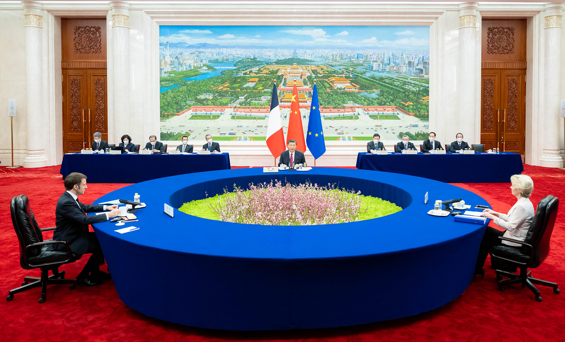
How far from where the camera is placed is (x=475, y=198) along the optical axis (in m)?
3.81

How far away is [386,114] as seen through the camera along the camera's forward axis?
11.2m

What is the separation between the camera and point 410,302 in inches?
97.6

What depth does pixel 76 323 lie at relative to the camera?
2602 mm

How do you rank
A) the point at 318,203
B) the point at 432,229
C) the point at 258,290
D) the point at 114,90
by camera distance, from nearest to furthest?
the point at 258,290 < the point at 432,229 < the point at 318,203 < the point at 114,90

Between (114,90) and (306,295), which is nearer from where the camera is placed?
(306,295)

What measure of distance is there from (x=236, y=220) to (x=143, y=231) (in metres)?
1.75

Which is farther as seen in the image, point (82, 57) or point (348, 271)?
point (82, 57)

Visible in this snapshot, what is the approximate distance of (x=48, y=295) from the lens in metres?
3.05

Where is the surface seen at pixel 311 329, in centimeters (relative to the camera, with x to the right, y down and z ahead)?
(19, 105, 253)

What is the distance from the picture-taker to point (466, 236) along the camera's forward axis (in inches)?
105

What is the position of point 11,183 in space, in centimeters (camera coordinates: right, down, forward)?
(-578, 26, 818)

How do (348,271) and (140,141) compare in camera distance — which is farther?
(140,141)

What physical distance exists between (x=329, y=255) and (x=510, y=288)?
1858 mm

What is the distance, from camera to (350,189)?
5.75m

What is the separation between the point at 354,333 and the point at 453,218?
1.29 metres

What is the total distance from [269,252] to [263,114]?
9263 mm

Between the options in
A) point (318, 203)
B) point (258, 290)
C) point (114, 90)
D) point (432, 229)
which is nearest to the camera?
point (258, 290)

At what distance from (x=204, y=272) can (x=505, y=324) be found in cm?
202

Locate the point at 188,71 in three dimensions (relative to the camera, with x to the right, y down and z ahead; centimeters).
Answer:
(-276, -292, 1118)

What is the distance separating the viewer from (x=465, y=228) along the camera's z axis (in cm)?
280

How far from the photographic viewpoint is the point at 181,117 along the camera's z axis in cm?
1126

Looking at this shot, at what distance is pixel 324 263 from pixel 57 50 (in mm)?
11612
